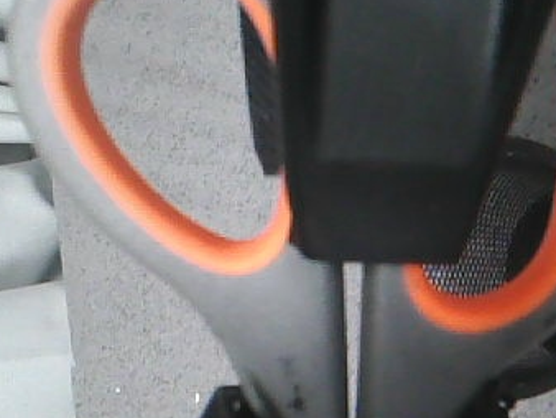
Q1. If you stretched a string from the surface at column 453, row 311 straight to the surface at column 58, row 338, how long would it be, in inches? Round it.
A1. 20 in.

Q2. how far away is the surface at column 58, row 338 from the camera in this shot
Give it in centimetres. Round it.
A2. 58 cm.

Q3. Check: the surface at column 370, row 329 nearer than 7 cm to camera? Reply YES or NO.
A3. NO.

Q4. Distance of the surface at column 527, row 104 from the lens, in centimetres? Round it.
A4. 37 cm.

